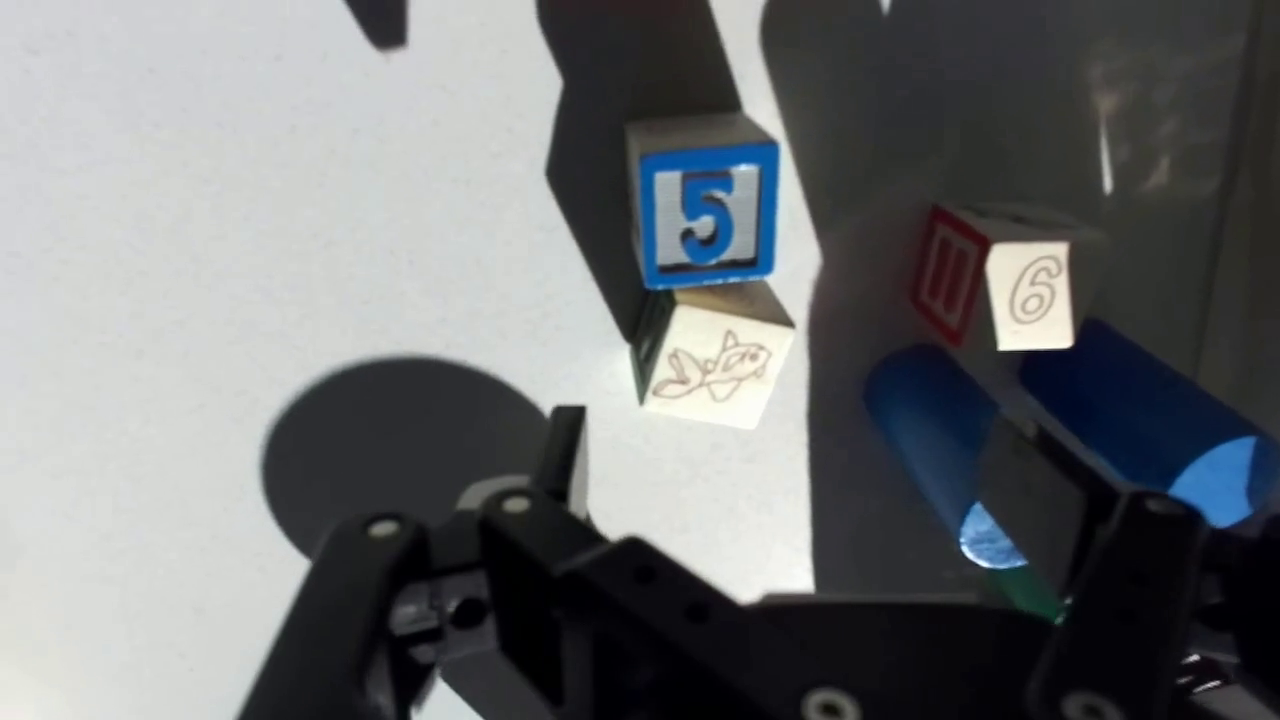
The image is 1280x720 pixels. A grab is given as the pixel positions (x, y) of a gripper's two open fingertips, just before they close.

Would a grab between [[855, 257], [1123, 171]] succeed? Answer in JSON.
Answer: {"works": true}

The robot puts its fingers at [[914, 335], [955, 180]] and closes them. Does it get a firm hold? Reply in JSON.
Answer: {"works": true}

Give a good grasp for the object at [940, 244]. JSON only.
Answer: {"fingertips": [[872, 226], [1113, 218]]}

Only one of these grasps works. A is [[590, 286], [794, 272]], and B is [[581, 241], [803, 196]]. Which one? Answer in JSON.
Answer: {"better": "B", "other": "slips"}

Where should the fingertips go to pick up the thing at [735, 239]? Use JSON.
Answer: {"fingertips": [[581, 197], [798, 176]]}

